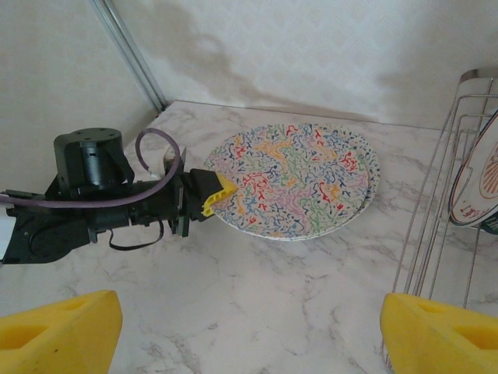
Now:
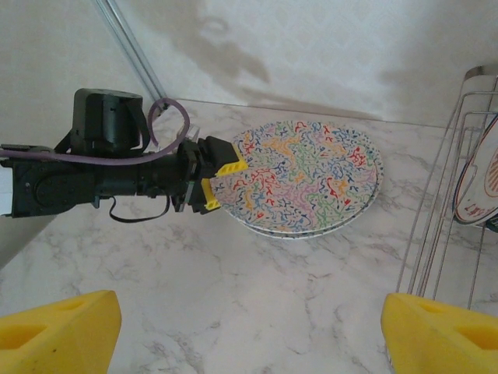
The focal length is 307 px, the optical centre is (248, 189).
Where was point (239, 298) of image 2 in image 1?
[236, 300]
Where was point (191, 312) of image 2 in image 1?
[189, 313]
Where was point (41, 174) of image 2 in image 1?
moved
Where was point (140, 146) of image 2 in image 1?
moved
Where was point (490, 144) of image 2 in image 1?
[485, 146]
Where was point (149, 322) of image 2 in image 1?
[147, 323]
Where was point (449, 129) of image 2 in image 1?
[445, 132]
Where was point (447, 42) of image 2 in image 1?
[443, 45]
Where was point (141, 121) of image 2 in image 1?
moved
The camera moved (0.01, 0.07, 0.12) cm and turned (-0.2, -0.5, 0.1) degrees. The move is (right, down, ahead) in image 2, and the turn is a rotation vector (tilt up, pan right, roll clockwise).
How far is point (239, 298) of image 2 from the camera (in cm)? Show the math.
Same point in image 1: (236, 300)
Lens distortion: small
Without the rotation = (236, 300) rotated by (0.2, 0.5, -0.1) degrees = (239, 299)
Disparity in y = 299 - 298 = 1 px, too small to triangulate
Depth by eye ≈ 40.1 cm
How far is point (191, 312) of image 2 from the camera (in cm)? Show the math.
Same point in image 1: (189, 313)
Lens distortion: small
Without the rotation = (189, 313) rotated by (0.2, 0.5, -0.1) degrees = (192, 312)
Disparity in x = 192 - 191 = 1 px, too small to triangulate
Depth by eye ≈ 40.9 cm
